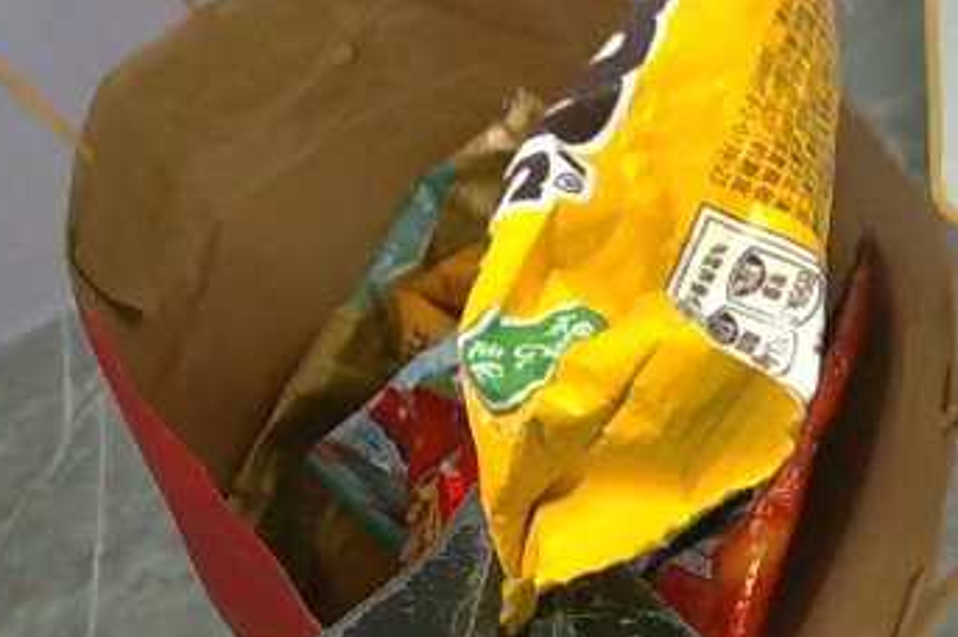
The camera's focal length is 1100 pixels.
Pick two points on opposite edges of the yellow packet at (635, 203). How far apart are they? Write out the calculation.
Actual size ≈ 3.5 cm
Endpoints: (504, 187), (825, 228)
Size in pixels = √((825 − 504)² + (228 − 187)²) = 324 px
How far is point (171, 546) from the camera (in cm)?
56.0
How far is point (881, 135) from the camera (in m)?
0.609
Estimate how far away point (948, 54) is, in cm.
53.7
